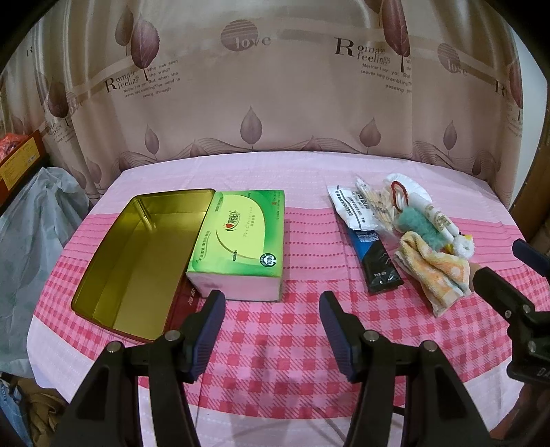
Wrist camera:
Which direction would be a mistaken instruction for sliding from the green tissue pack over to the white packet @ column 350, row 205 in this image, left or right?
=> left
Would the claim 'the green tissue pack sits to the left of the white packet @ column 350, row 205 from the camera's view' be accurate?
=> yes
